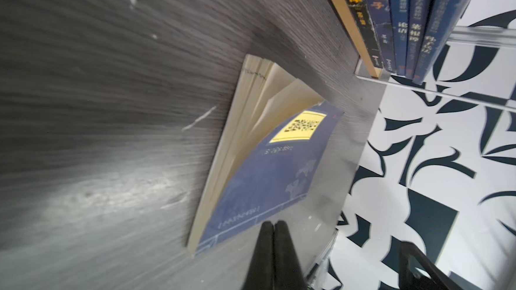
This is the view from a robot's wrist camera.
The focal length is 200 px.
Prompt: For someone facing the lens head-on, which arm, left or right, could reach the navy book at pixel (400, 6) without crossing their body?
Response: Left.

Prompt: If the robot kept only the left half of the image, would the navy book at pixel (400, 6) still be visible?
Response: No.

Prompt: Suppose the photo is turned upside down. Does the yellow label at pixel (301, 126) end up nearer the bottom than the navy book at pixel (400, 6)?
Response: No.

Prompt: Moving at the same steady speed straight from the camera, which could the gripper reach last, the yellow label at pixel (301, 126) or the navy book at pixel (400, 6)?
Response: The yellow label.

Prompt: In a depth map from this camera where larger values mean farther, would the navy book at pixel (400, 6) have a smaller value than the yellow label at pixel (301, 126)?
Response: Yes.

